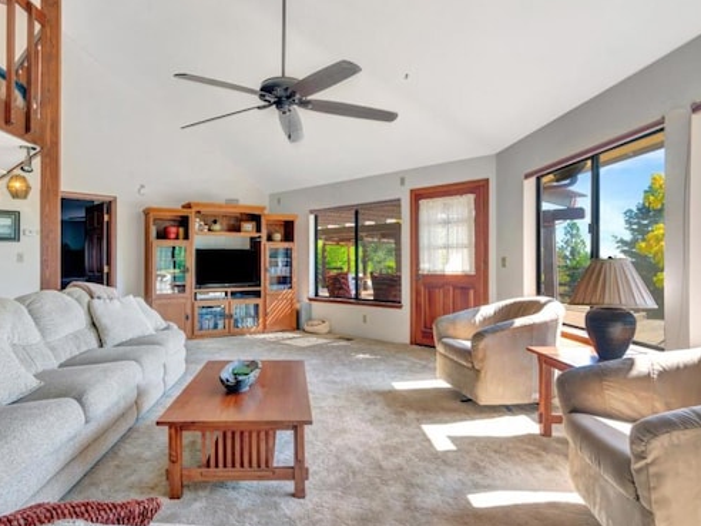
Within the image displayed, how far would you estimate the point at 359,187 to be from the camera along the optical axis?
20.4 ft

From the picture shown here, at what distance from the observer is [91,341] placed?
3.12m

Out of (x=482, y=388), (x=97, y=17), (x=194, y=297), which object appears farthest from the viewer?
(x=194, y=297)

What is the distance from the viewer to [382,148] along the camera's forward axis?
542 cm

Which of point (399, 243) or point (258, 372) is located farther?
point (399, 243)

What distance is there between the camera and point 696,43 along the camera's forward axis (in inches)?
97.7

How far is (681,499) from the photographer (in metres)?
1.32

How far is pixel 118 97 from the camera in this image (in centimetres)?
567

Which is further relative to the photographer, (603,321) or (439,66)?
(439,66)

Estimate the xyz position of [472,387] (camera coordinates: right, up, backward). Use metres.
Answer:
(0.91, -0.94, -3.15)

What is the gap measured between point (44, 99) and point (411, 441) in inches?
163

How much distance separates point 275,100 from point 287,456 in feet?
7.68

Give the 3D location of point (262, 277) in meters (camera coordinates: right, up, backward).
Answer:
(-1.43, -0.23, -6.47)

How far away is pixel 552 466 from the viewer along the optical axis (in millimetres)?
2317

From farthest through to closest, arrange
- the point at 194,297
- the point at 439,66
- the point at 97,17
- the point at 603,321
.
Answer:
1. the point at 194,297
2. the point at 97,17
3. the point at 439,66
4. the point at 603,321

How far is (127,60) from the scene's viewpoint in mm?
5245

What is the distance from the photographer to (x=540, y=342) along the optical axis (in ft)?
10.4

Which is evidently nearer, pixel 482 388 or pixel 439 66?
pixel 482 388

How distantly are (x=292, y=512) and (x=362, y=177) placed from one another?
4993 millimetres

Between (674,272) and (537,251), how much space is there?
185 cm

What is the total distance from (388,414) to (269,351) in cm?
239

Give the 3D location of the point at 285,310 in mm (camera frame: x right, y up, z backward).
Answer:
(-1091, -783, -6669)

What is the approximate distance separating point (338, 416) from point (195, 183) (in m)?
4.86
